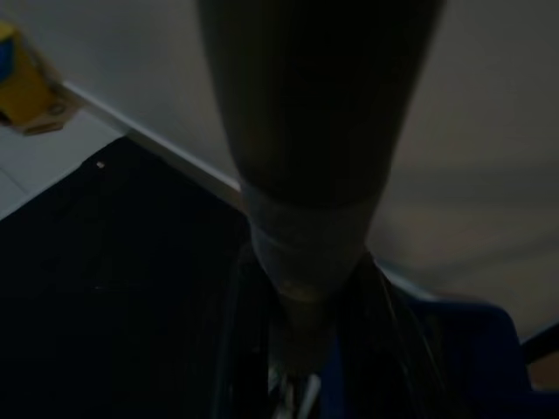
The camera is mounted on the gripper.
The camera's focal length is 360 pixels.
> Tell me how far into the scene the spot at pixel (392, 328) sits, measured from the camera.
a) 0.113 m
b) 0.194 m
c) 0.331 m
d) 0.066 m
d
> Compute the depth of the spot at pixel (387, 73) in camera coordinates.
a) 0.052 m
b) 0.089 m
a
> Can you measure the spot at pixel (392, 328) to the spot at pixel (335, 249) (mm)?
19 mm.
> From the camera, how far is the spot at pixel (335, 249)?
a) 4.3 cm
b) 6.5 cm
b
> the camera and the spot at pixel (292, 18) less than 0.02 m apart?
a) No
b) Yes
a
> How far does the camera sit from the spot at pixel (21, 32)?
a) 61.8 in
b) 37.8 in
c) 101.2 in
b
